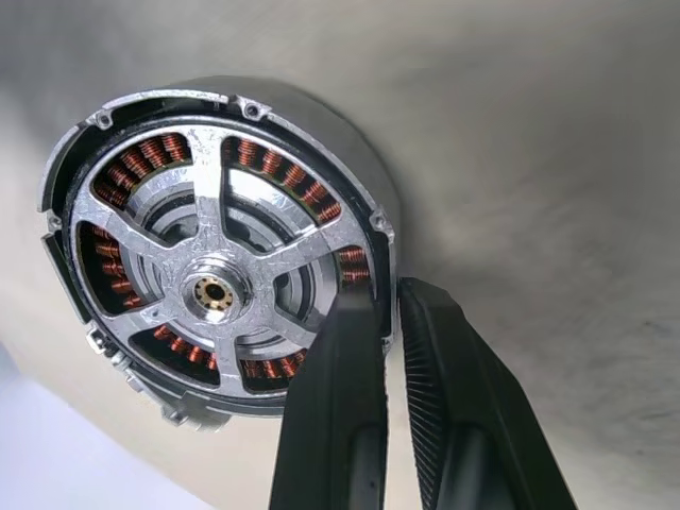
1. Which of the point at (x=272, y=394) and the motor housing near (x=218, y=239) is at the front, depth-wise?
The motor housing near (x=218, y=239)
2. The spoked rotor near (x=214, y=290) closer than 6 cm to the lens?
Nope
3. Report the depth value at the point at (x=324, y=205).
9.1 cm
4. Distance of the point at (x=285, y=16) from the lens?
9.2 cm
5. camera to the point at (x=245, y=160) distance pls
9.1 cm
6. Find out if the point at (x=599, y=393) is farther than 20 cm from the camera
Nope
